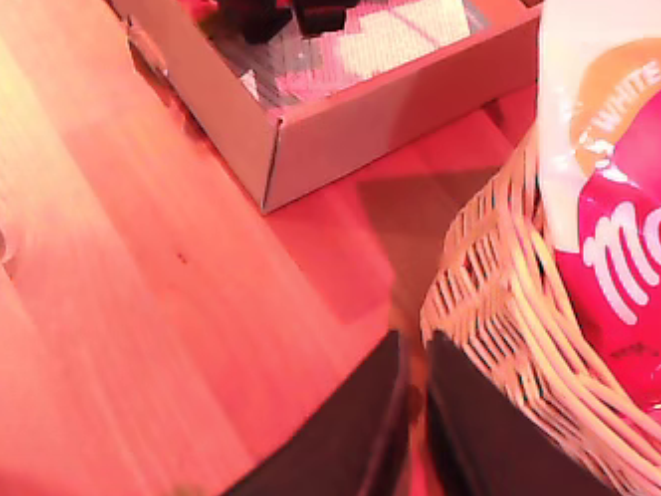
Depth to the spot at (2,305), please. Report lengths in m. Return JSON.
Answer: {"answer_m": 0.364}
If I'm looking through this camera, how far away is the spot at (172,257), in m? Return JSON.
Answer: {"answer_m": 0.384}
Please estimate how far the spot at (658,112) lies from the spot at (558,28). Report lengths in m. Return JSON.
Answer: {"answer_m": 0.041}
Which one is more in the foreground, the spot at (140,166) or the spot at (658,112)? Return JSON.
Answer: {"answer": "spot at (658,112)"}
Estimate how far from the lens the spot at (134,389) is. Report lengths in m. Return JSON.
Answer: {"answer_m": 0.356}
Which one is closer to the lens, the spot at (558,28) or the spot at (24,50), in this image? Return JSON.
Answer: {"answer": "spot at (558,28)"}
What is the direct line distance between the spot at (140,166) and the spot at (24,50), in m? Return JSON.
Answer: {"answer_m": 0.081}
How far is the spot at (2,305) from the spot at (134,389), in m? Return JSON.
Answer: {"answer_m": 0.061}
